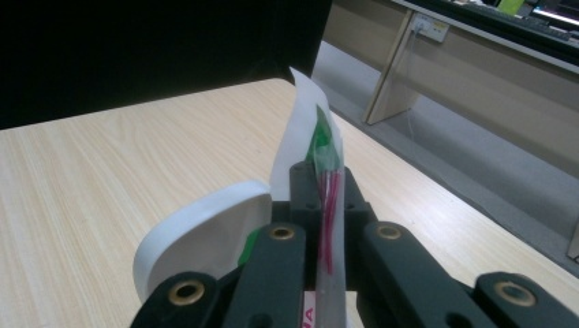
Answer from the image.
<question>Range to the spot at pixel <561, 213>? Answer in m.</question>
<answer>1.61</answer>
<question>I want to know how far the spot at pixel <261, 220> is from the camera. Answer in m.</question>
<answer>0.14</answer>
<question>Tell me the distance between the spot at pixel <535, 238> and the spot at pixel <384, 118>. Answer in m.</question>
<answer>1.01</answer>
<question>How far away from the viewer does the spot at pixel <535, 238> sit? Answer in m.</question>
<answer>1.43</answer>
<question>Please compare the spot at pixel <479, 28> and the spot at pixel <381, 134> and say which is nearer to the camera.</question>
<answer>spot at pixel <479, 28></answer>
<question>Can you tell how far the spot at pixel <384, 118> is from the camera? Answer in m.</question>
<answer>1.93</answer>
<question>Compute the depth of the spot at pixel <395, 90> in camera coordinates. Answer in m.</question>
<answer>1.79</answer>
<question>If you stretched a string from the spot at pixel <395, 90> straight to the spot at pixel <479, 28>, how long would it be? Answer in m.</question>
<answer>0.78</answer>
